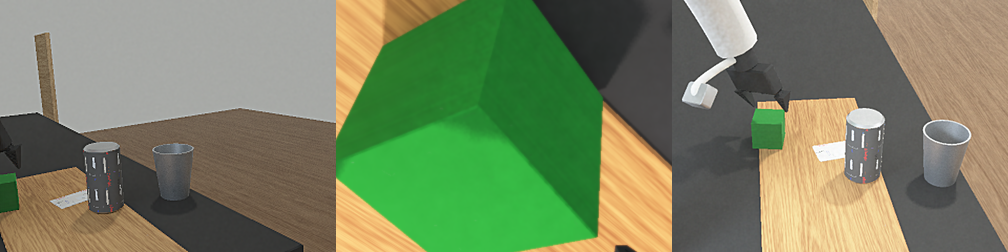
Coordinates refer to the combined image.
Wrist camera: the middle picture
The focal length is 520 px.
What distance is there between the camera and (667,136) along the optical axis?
0.20m

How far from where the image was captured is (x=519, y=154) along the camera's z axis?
0.13 metres

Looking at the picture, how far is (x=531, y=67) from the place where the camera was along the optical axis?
0.484ft

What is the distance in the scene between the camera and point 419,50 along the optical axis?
6.34 inches

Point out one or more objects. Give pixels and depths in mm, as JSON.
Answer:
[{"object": "cube", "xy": [477, 133], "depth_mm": 125}]

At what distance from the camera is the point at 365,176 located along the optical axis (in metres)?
0.15

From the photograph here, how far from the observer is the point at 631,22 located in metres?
0.17
